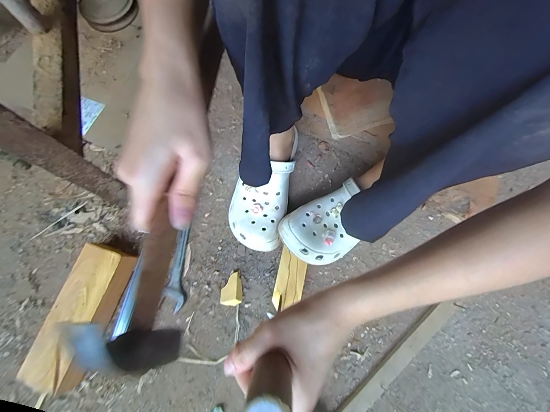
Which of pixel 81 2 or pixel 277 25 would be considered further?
pixel 81 2

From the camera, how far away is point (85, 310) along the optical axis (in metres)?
0.39

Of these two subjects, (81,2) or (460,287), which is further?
(81,2)

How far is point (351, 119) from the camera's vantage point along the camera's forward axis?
0.45 m

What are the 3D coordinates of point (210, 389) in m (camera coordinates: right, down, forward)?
(-0.102, 0.293, 0.408)

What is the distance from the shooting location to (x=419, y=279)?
20.3 centimetres

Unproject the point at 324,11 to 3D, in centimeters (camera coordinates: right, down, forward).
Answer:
(3.1, -12.1, 16.2)

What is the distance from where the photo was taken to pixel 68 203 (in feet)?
1.55

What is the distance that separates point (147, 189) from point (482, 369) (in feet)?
1.79

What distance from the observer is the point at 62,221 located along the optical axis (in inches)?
18.16

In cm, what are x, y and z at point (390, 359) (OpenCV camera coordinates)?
(18.3, 24.2, 40.2)

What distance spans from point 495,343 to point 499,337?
0.01 meters

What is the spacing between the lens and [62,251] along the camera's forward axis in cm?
46.0

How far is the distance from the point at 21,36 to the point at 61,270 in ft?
1.75

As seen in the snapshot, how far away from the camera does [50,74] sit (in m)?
0.34

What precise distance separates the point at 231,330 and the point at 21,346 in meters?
0.34

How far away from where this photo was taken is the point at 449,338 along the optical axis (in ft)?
1.38

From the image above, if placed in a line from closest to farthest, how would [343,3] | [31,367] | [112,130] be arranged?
[343,3], [31,367], [112,130]

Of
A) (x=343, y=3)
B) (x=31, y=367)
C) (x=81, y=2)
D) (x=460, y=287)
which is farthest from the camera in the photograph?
(x=81, y=2)

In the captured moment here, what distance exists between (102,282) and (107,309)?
0.05 metres

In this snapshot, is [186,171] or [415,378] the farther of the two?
[415,378]

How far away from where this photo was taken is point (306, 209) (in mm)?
408

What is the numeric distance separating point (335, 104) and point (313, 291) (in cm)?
32.9
